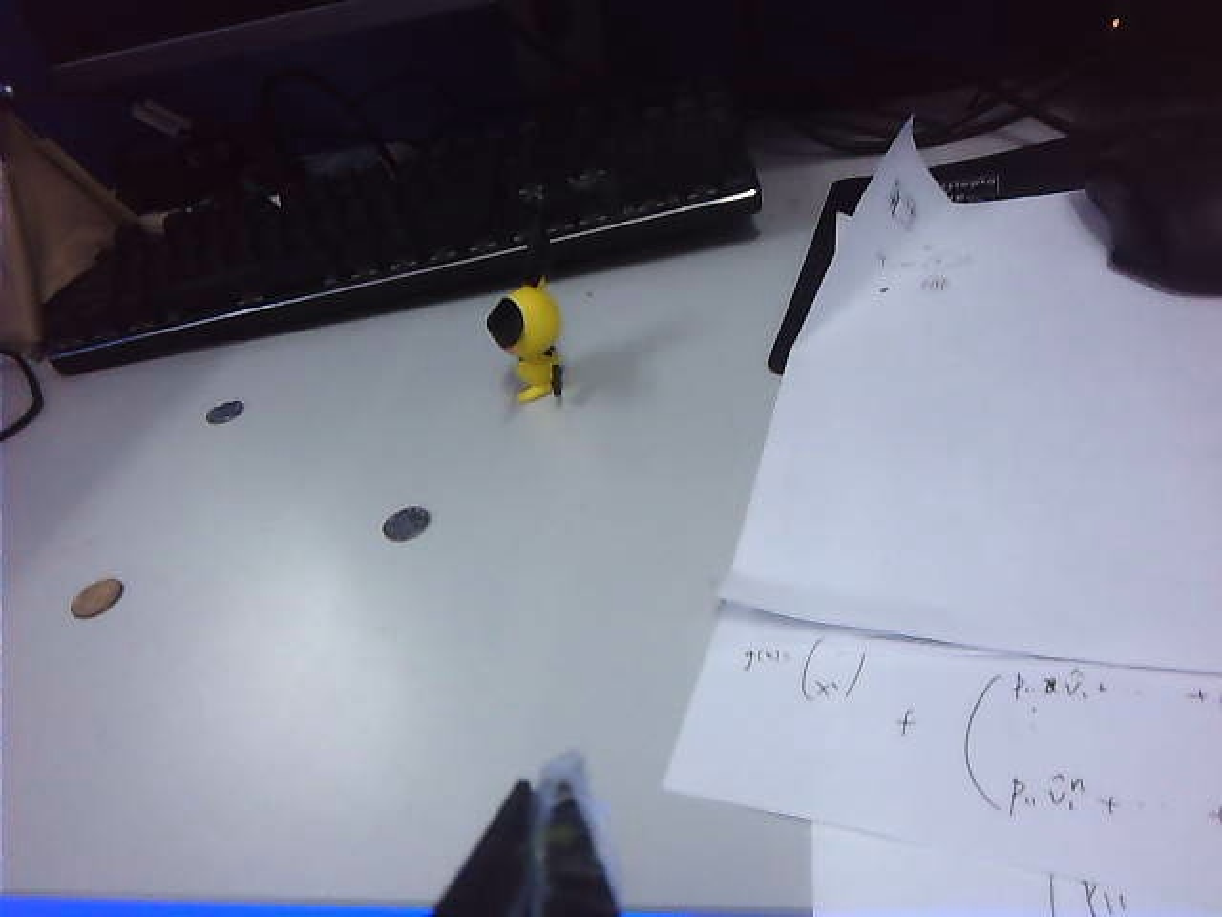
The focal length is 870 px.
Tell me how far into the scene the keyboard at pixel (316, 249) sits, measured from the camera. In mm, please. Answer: Roughly 506 mm.
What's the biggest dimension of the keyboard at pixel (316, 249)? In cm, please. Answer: Roughly 42.4 cm.
